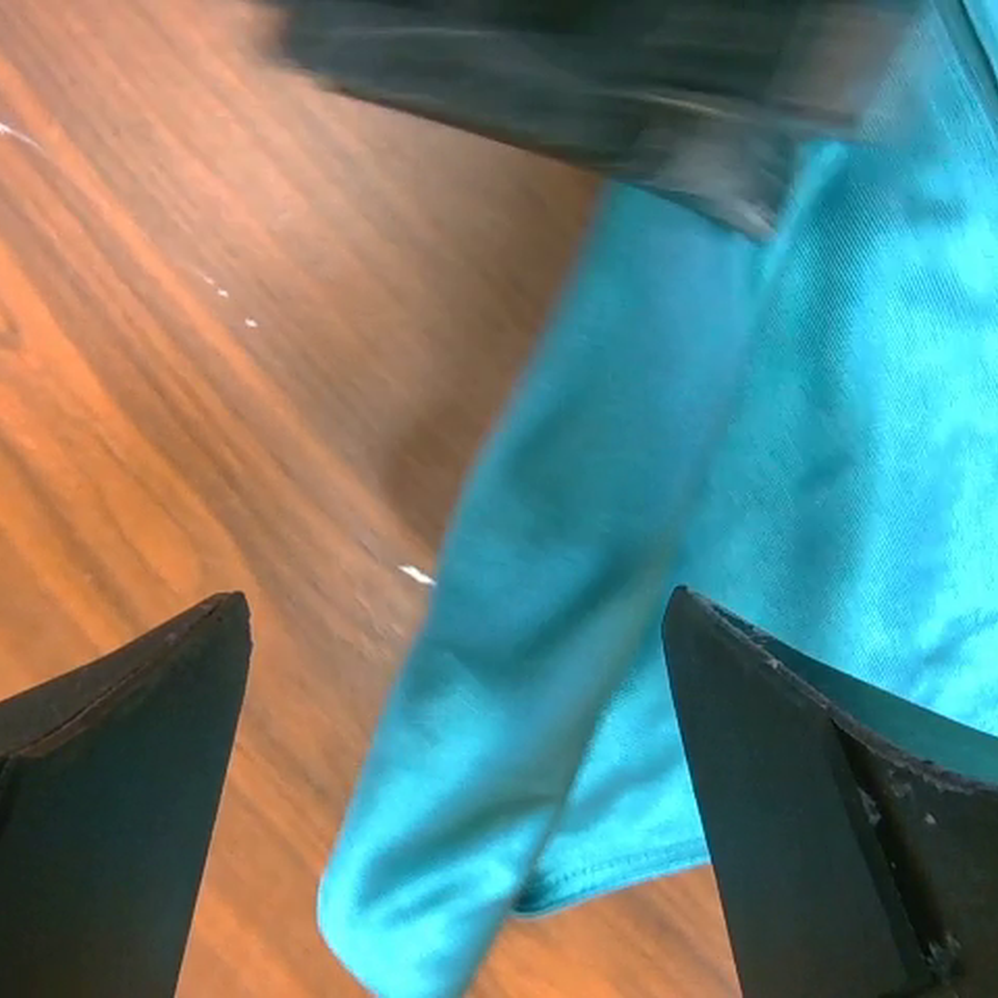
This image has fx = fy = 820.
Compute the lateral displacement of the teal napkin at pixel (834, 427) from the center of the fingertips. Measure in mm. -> About 79 millimeters to the right.
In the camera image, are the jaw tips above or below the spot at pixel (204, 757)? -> In the camera image, the jaw tips are above the spot at pixel (204, 757).
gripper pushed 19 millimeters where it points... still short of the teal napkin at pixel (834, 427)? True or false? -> True.
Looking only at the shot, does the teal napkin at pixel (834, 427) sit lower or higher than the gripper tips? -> In the shot, the teal napkin at pixel (834, 427) appears higher than the gripper tips.
